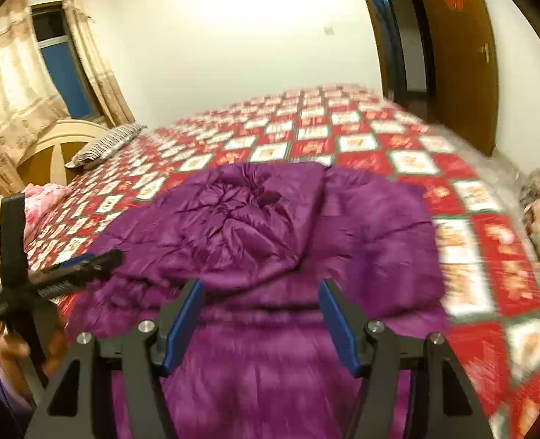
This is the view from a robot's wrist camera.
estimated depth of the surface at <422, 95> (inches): 103.0
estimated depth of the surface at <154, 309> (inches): 8.0
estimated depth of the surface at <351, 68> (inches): 63.9
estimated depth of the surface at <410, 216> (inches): 8.4
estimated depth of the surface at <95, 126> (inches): 51.3
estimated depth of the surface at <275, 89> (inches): 71.7
